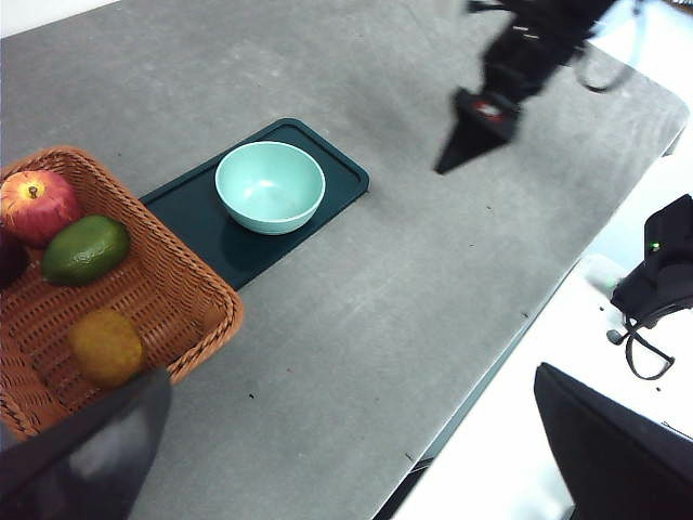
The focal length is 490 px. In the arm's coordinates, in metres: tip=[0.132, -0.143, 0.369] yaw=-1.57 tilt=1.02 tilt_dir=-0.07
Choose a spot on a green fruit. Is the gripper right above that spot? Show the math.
Green fruit: pixel (85, 249)
Going straight down, the gripper lands: below the image
Error right in the image ≈ -0.224 m
Error up in the image ≈ 0.238 m
Image right, in the arm's axes = (cos(yaw), sin(yaw)) = (cos(-1.57), sin(-1.57)) = (0.001, -1.000)
Image up, in the arm's axes = (-sin(yaw), cos(yaw)) = (1.000, 0.001)
Move = error right × image right + error up × image up = -0.224 × (0.001, -1.000) + 0.238 × (1.000, 0.001) = (0.238, 0.224) m
New position = tip + move = (0.132, -0.143) + (0.238, 0.224) = (0.370, 0.081) m
Distance to move = √(0.238² + 0.224²) = 0.327 m
Lined up (within 0.02 m)? 0.327 ≥ 0.02, so no
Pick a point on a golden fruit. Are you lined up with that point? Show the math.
Golden fruit: pixel (106, 347)
Going straight down, the gripper lands: below the image
Error right in the image ≈ -0.181 m
Error up in the image ≈ 0.145 m
Image right, in the arm's axes = (cos(yaw), sin(yaw)) = (cos(-1.57), sin(-1.57)) = (0.001, -1.000)
Image up, in the arm's axes = (-sin(yaw), cos(yaw)) = (1.000, 0.001)
Move = error right × image right + error up × image up = -0.181 × (0.001, -1.000) + 0.145 × (1.000, 0.001) = (0.145, 0.181) m
New position = tip + move = (0.132, -0.143) + (0.145, 0.181) = (0.277, 0.038) m
Distance to move = √(0.145² + 0.181²) = 0.232 m
Lined up (within 0.02 m)? 0.232 ≥ 0.02, so no
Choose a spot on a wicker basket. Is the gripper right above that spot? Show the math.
Wicker basket: pixel (184, 293)
Going straight down, the gripper lands: below the image
Error right in the image ≈ -0.135 m
Error up in the image ≈ 0.217 m
Image right, in the arm's axes = (cos(yaw), sin(yaw)) = (cos(-1.57), sin(-1.57)) = (0.001, -1.000)
Image up, in the arm's axes = (-sin(yaw), cos(yaw)) = (1.000, 0.001)
Move = error right × image right + error up × image up = -0.135 × (0.001, -1.000) + 0.217 × (1.000, 0.001) = (0.217, 0.135) m
New position = tip + move = (0.132, -0.143) + (0.217, 0.135) = (0.349, -0.008) m
Distance to move = √(0.217² + 0.135²) = 0.256 m
Lined up (within 0.02 m)? 0.256 ≥ 0.02, so no
